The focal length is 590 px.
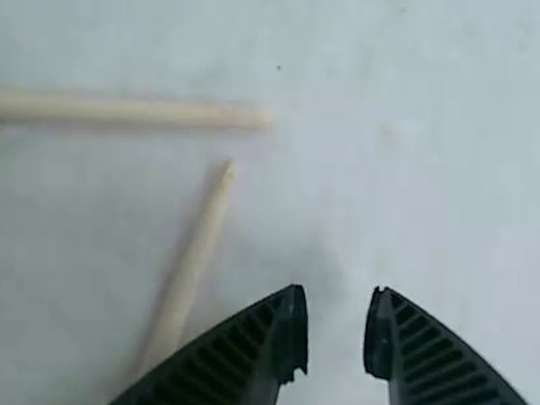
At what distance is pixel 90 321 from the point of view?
15.5 centimetres

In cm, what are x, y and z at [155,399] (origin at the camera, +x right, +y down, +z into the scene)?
(-1.8, 3.2, 9.8)

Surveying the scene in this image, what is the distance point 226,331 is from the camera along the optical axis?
11.3cm

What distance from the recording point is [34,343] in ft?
0.500

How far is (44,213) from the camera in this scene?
15.0cm

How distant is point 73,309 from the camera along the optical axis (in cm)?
15.4

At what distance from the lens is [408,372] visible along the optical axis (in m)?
0.099

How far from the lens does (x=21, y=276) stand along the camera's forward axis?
15.1 centimetres

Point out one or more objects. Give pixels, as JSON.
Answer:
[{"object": "tabletop chopstick", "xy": [71, 111]}]

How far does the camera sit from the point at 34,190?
0.150m

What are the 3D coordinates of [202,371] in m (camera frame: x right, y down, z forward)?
(-0.011, 0.029, 0.103)
